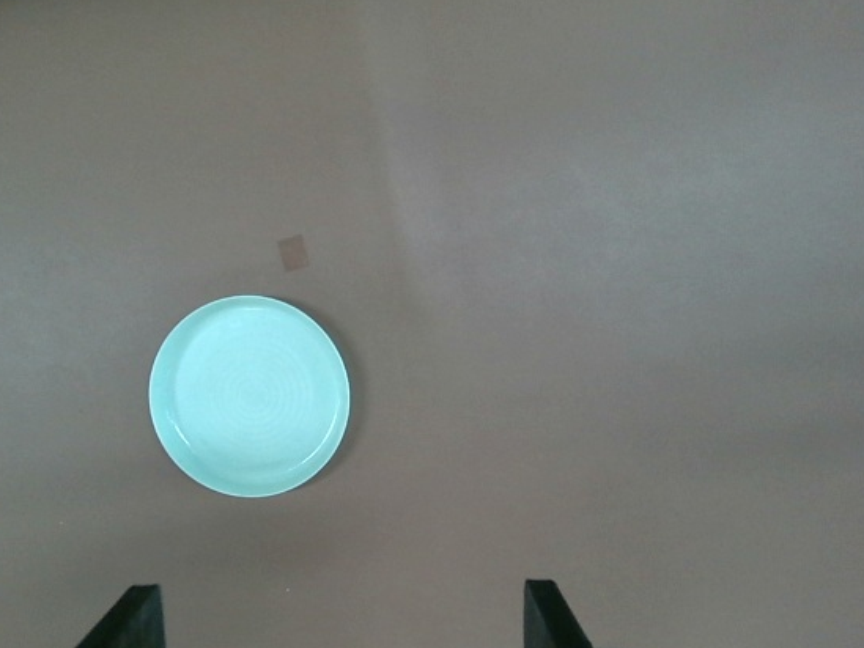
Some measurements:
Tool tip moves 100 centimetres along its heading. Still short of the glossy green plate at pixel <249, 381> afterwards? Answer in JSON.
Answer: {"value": false}
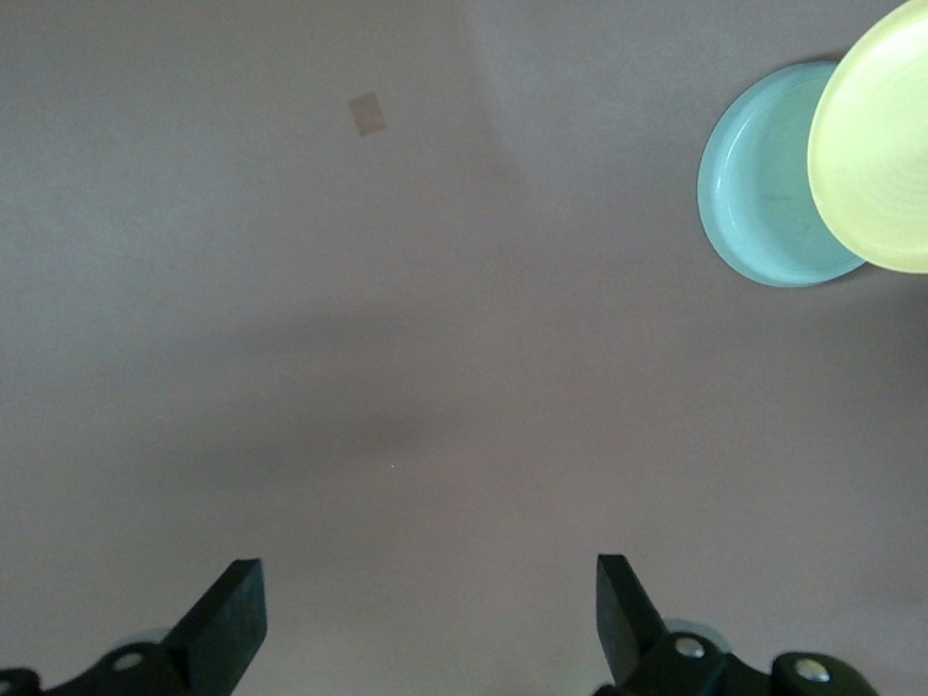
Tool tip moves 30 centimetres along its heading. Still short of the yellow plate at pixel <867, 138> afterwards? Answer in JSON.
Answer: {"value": false}
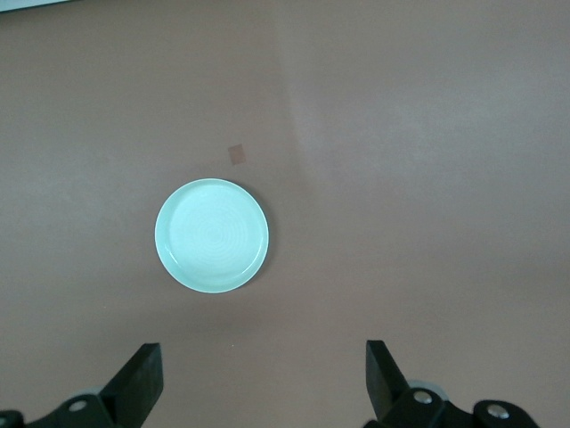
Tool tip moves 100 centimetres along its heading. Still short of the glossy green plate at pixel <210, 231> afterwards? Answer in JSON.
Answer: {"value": false}
